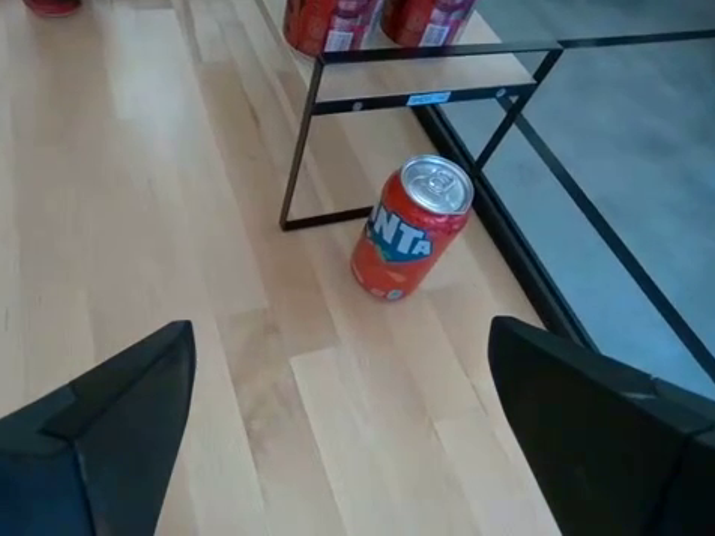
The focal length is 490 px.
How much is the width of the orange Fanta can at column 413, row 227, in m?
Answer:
approximately 0.060 m
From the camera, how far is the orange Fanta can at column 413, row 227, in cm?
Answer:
approximately 34.5 cm
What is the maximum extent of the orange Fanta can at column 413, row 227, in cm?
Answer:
approximately 12.6 cm
